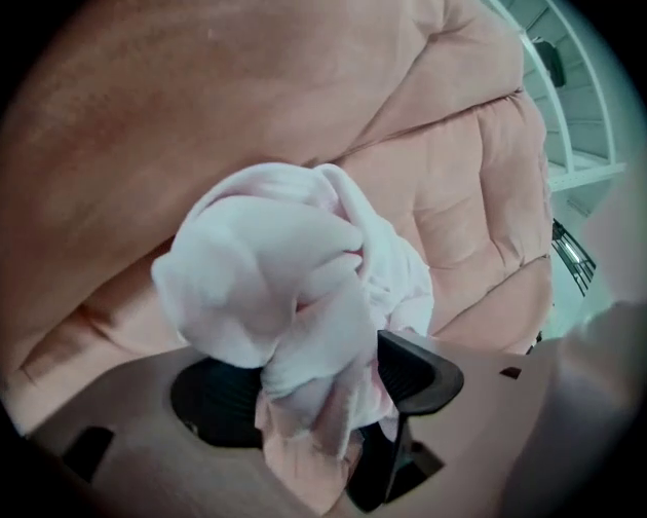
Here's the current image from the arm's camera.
<question>How do the point at (407, 145) and the point at (447, 210) compare, which is closer to the camera?
[A] the point at (447, 210)
[B] the point at (407, 145)</question>
<answer>[B]</answer>
<question>From the camera's point of view, which is nearer: the point at (459, 320) or the point at (368, 189)?
[A] the point at (368, 189)
[B] the point at (459, 320)</question>
<answer>[A]</answer>
<question>What depth does the camera see the point at (426, 253) at?
[A] 32.5cm
[B] 68.0cm
[C] 22.5cm
[D] 47.0cm</question>
<answer>[C]</answer>
<question>How far off is the point at (457, 254) from whoever took this picture?
[A] 37.6cm
[B] 20.8cm</question>
<answer>[B]</answer>
<question>From the point at (459, 320), how far is the point at (407, 145)?
[A] 31.3cm
[B] 78.8cm
[C] 49.6cm</question>
<answer>[A]</answer>
